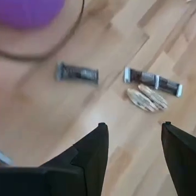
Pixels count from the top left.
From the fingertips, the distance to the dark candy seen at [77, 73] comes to 25 centimeters.
